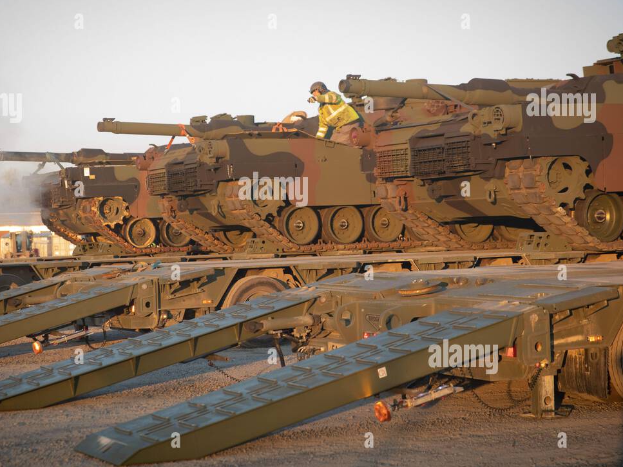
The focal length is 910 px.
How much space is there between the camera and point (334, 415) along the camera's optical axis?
7590 mm

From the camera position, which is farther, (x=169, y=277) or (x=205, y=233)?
(x=205, y=233)

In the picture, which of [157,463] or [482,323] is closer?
[157,463]

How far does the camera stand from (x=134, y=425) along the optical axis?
5.94 m

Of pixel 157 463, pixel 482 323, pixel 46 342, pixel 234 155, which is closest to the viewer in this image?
pixel 157 463

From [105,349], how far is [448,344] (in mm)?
3499

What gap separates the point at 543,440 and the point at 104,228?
19.6 metres

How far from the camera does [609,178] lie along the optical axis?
46.0ft

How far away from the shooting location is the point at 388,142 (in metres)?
16.7

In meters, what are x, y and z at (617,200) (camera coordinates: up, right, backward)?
(0.53, 4.79, -14.40)

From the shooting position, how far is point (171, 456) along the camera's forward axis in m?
5.54

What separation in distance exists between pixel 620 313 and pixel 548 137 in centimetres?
662

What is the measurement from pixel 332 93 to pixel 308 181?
2.29 m

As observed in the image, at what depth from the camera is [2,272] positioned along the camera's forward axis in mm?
16845

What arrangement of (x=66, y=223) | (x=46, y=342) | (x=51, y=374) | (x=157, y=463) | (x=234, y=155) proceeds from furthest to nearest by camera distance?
1. (x=66, y=223)
2. (x=234, y=155)
3. (x=46, y=342)
4. (x=51, y=374)
5. (x=157, y=463)

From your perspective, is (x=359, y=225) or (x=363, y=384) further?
(x=359, y=225)

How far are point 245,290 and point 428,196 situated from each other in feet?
16.7

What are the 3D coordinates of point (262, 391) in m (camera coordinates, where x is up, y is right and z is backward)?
(-1.06, -0.33, -6.05)

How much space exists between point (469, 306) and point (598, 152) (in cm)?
736

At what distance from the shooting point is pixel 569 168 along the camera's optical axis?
46.0 feet

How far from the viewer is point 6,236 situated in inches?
1264

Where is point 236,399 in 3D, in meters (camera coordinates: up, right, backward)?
(-1.10, -0.50, -6.02)

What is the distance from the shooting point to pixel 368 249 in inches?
684
